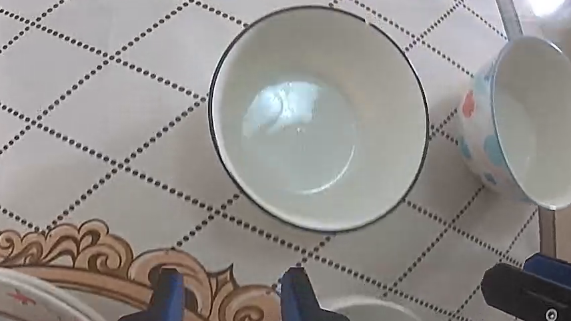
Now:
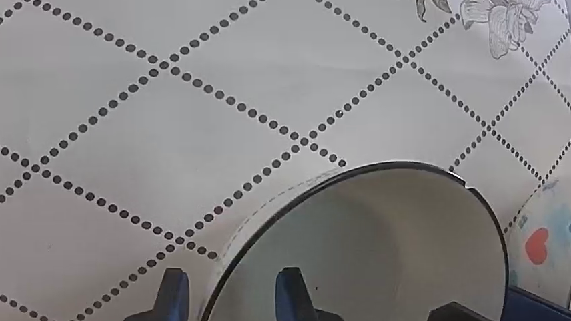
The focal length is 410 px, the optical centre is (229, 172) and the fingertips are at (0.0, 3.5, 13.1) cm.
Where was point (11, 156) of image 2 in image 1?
[96, 51]
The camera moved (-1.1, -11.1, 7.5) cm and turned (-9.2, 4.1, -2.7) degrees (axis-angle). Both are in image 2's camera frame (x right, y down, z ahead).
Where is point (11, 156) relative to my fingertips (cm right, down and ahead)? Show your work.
Match in image 1: (96, 51)
Lens distortion: too large to triangulate
Depth: about 14.4 cm
Right of the camera: about -8.5 cm
Down from the camera: about -0.6 cm
Offset = (right, down, depth) - fingertips = (-8.5, -0.6, 14.4) - (0.0, 3.5, 13.1) = (-8.5, -4.1, 1.3) cm
If I closed now, would that point be between the fingertips? no
